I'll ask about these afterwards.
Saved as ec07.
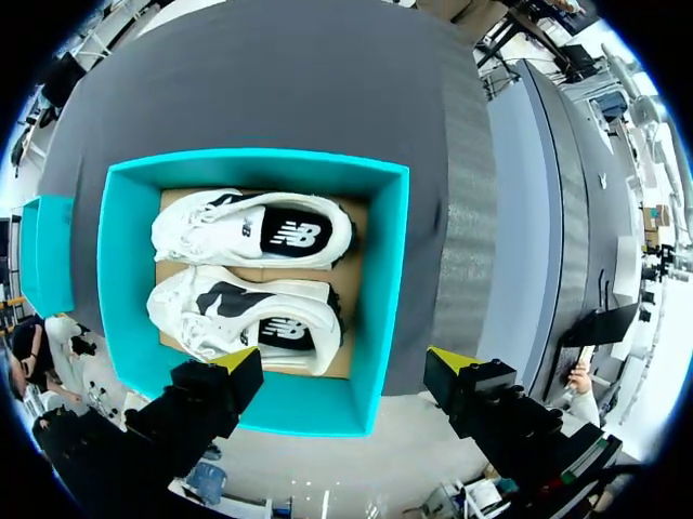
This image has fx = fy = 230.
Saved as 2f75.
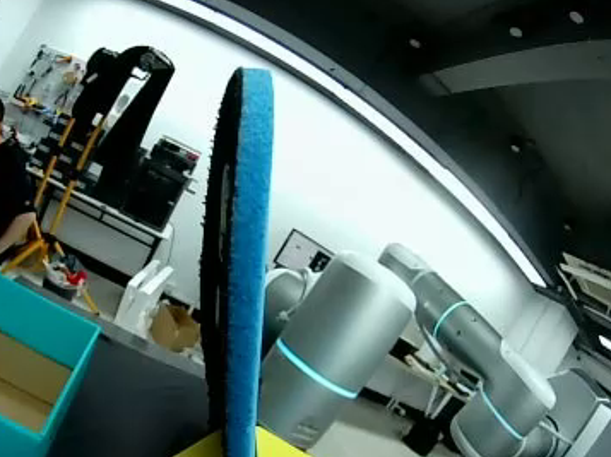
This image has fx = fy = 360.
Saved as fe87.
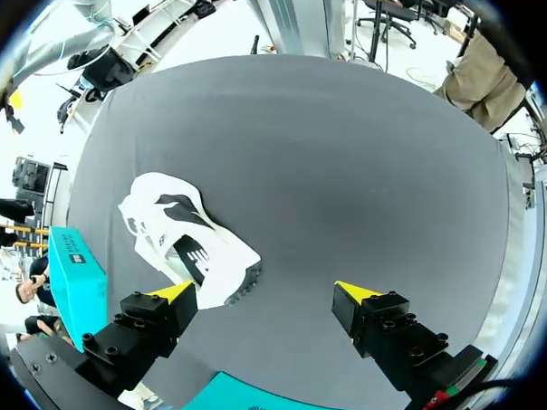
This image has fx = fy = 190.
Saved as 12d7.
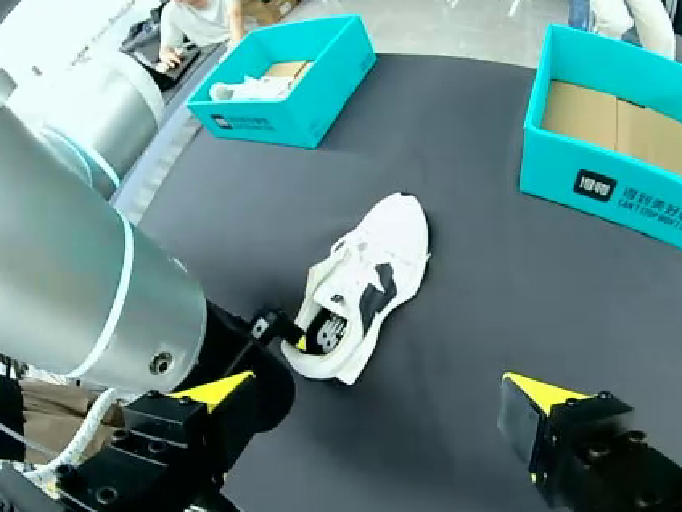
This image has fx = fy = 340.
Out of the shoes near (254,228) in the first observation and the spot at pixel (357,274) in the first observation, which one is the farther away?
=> That's the spot at pixel (357,274) in the first observation.
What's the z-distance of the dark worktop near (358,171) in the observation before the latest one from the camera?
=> The dark worktop near (358,171) in the observation before the latest one sits about 25.8 cm away.
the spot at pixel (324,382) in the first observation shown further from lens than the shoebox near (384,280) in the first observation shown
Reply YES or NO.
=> YES.
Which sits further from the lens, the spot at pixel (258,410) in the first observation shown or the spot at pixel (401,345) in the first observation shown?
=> It's the spot at pixel (401,345) in the first observation shown.
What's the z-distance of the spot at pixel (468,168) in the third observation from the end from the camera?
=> The depth is 332.4 cm.
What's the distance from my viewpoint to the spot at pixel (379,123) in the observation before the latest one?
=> 26.1 cm.
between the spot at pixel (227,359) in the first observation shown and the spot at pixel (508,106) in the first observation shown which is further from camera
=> The farther one is the spot at pixel (508,106) in the first observation shown.
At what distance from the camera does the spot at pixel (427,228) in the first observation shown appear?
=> The depth is 34.7 cm.
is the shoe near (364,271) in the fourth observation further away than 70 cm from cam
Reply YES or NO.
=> NO.
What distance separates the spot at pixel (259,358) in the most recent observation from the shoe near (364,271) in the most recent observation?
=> Estimated: 20.1 cm.
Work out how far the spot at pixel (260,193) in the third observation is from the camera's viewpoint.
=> It's 28.6 cm away.
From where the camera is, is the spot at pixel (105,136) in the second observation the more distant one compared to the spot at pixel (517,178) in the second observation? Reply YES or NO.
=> NO.
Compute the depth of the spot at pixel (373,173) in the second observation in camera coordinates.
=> It's about 352.2 cm away.
